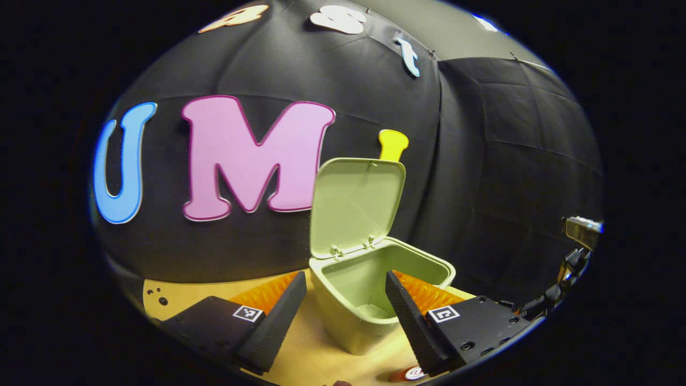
The depth of the surface at (368,246) is 330 mm.
Of the bin seen at (370,301) and the lid seen at (356,203), the one in front from the camera's view is the lid.
The surface at (432,87) is farther from the camera than the surface at (258,155) by 265 mm.
